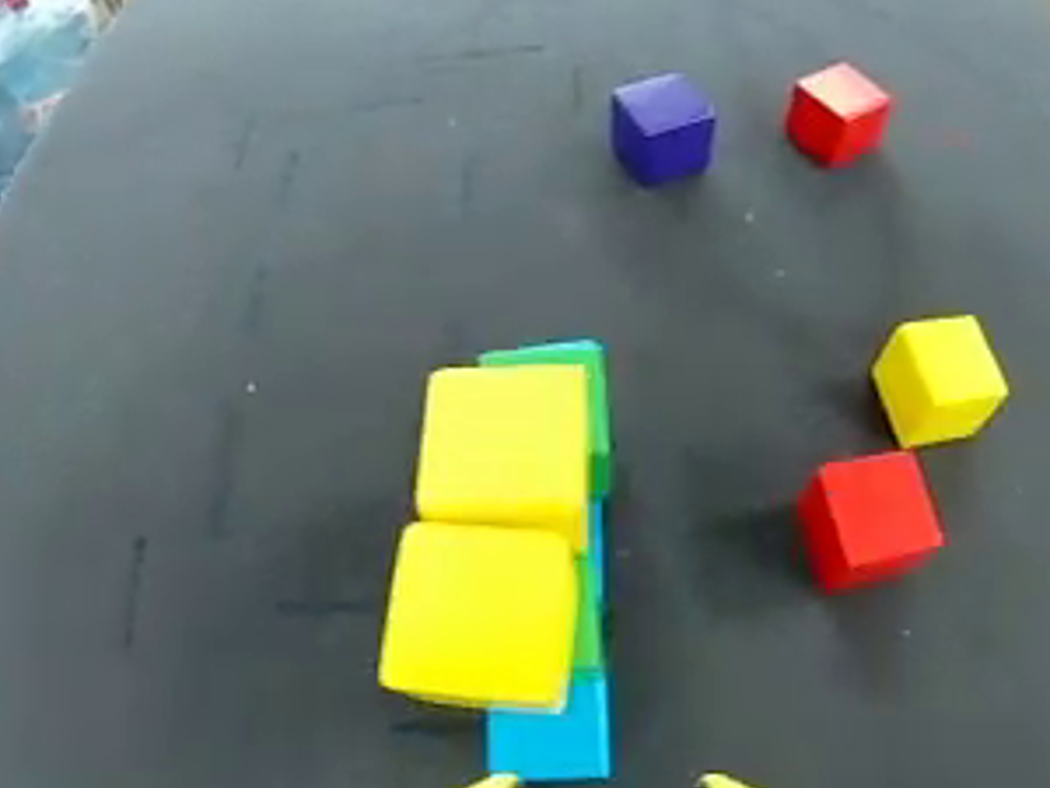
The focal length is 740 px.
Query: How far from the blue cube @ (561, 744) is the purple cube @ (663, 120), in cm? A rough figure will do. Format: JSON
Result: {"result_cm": 22}
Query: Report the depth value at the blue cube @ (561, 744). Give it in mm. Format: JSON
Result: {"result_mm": 176}
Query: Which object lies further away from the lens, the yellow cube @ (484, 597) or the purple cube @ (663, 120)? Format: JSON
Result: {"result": "purple cube"}
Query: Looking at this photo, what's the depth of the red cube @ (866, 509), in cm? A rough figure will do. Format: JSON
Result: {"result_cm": 20}
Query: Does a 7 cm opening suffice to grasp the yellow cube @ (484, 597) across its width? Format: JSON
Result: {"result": true}
